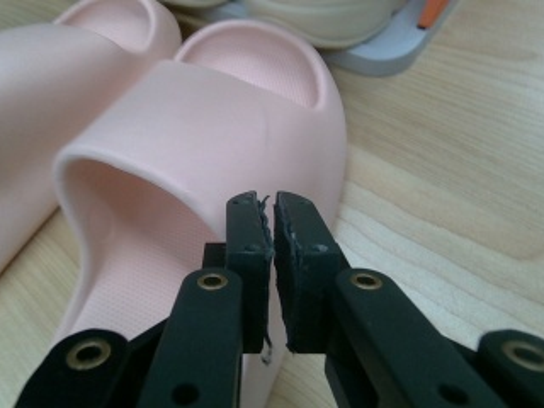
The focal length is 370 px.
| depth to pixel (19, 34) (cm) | 17.8 |
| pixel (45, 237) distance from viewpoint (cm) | 20.2 |
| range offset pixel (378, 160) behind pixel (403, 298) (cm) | 12.4 |
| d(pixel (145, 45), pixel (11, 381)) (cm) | 18.9 |
